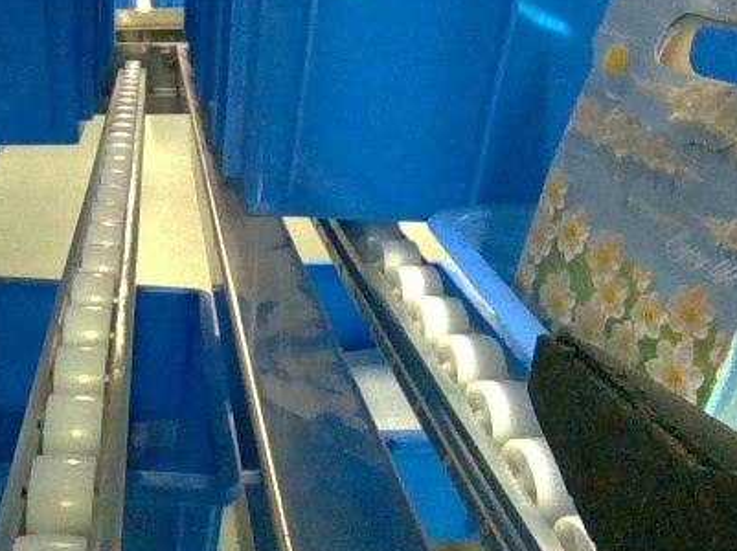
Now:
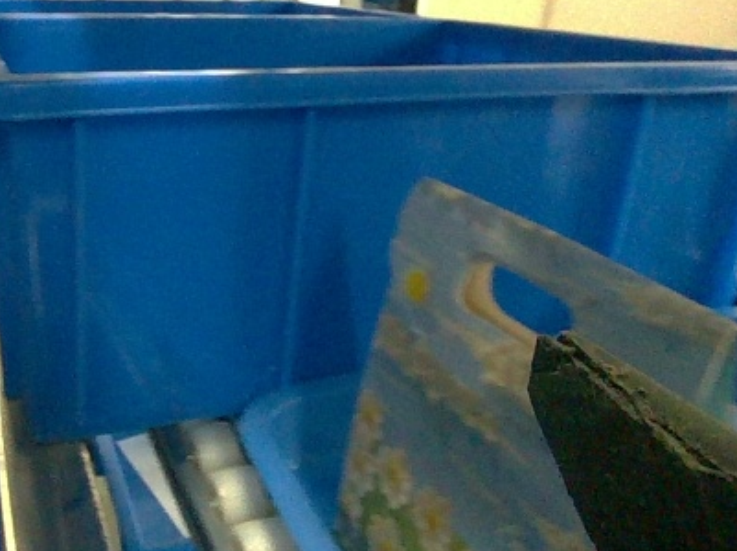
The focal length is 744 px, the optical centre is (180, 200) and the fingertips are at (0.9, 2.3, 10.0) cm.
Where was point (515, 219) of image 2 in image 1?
out of view
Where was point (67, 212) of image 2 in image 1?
out of view
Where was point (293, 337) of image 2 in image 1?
[487, 153]
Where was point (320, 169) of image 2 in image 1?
out of view
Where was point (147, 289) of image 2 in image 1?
[363, 83]
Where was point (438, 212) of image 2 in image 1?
out of view
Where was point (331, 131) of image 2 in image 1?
out of view
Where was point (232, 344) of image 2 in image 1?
[433, 143]
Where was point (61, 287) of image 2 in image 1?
[290, 70]
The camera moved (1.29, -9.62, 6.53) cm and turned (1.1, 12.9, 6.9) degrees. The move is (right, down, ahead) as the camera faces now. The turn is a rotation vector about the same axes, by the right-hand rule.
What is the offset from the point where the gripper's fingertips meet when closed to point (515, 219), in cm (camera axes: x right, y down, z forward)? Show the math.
Same point in image 1: out of view, so can't triangulate
Depth by eye ≈ 22.9 cm
Right of the camera = (x − centre x) × depth / focal length = (515 − 180) × 22.9 / 744 = 10.3 cm
Down from the camera = (y − centre y) × depth / focal length = (219 − 200) × 22.9 / 744 = 0.6 cm
Offset = (right, down, depth) − fingertips = (10.3, 0.6, 22.9) − (0.9, 2.3, 10.0) = (9.4, -1.7, 12.9) cm
Is that point where the fingertips would close? no
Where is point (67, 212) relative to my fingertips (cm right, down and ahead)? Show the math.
Same point in image 1: out of view, so can't triangulate
Depth by eye ≈ 30.4 cm
Right of the camera = (x − centre x) × depth / focal length = (67 − 180) × 30.4 / 744 = -4.6 cm
Down from the camera = (y − centre y) × depth / focal length = (212 − 200) × 30.4 / 744 = 0.5 cm
Offset = (right, down, depth) − fingertips = (-4.6, 0.5, 30.4) − (0.9, 2.3, 10.0) = (-5.5, -1.8, 20.4) cm
Is that point where the fingertips would close? no
